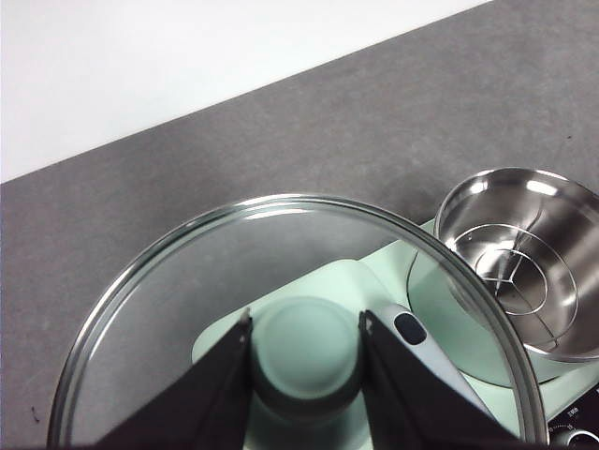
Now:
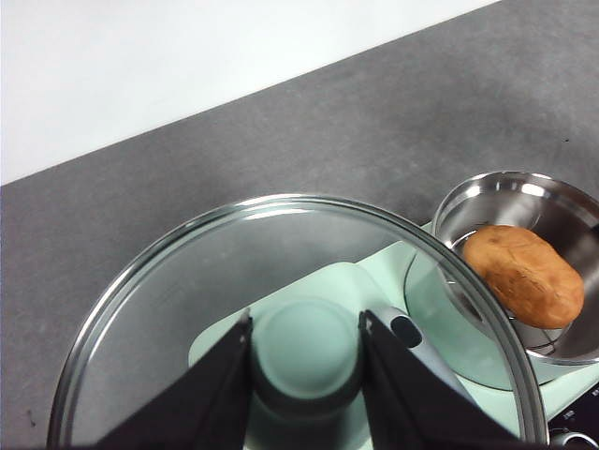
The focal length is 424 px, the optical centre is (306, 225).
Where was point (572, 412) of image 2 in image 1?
[576, 409]
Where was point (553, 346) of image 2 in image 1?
[556, 342]
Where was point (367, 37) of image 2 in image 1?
[368, 34]
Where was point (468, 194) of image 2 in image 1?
[471, 191]
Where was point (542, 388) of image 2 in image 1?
[544, 386]
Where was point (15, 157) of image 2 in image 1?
[16, 154]
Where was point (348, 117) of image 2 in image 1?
[350, 114]
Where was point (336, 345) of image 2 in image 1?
moved
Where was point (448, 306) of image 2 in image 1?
[452, 303]
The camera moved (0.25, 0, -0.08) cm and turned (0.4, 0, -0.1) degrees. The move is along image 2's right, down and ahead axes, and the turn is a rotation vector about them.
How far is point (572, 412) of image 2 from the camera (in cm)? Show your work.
Same point in image 1: (576, 409)
Lens distortion: small
Without the rotation = (576, 409) rotated by (-0.4, 0, 0.1) degrees = (577, 413)
Disparity in x = 577 − 572 = 5 px, too small to triangulate
Estimated depth ≈ 33.3 cm
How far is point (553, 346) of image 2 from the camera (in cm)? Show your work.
Same point in image 1: (556, 342)
Lens distortion: small
Without the rotation = (556, 342) rotated by (-0.4, 0, 0.1) degrees = (556, 346)
Disparity in x = 556 − 553 = 3 px, too small to triangulate
Estimated depth ≈ 33.6 cm
